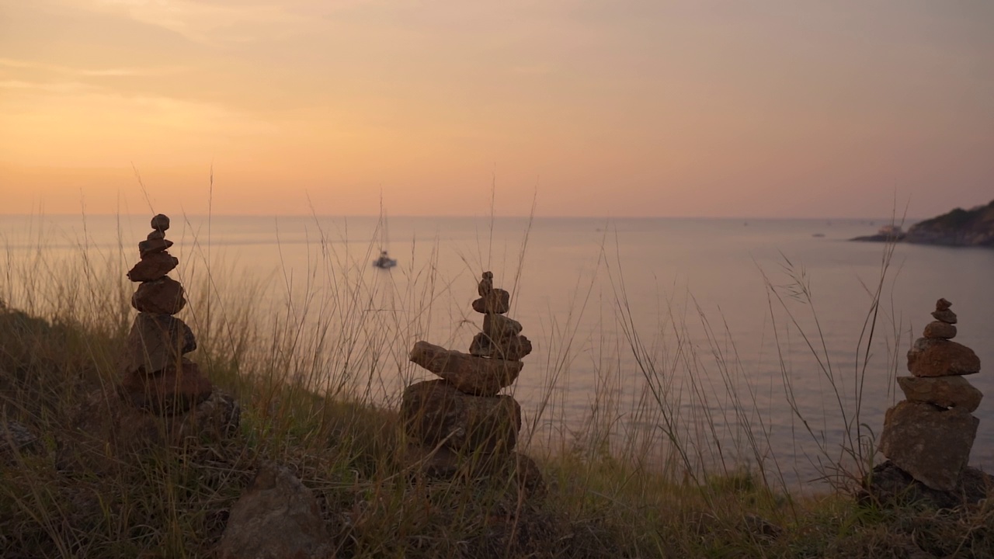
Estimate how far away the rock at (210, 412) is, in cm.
343.8
